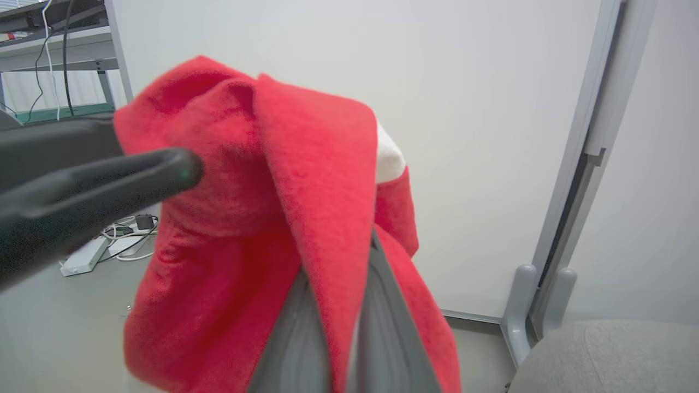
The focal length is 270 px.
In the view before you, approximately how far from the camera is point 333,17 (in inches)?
19.17

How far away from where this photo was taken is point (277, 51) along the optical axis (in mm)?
533

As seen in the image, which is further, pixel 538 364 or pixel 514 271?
pixel 514 271

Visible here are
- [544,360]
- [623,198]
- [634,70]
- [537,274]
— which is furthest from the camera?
[537,274]

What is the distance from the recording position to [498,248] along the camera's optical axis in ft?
1.907

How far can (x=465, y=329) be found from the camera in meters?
0.712

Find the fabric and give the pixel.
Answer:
(284, 179)

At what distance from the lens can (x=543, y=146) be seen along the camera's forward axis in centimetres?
48.6

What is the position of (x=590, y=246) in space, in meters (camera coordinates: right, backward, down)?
(0.501, -0.532, 0.108)

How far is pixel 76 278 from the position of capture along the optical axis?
2.947 feet

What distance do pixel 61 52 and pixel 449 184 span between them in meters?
1.204

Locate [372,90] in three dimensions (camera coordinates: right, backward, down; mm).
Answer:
(48, -520, -203)

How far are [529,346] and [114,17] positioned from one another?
47.74 inches

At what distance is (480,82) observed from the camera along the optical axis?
1.548 ft

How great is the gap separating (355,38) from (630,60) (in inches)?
18.13

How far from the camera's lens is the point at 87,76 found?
1522 mm

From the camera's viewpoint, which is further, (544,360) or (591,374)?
(544,360)

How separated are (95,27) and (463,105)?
0.954 metres
